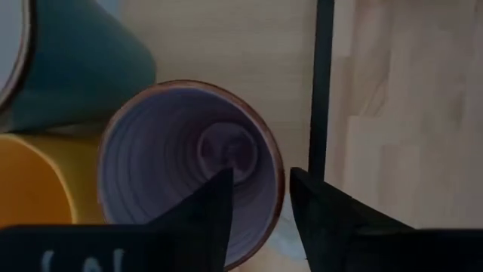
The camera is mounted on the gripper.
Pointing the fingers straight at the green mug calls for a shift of 90 millimetres left and 49 millimetres up.
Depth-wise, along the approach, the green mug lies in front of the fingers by 25 millimetres.
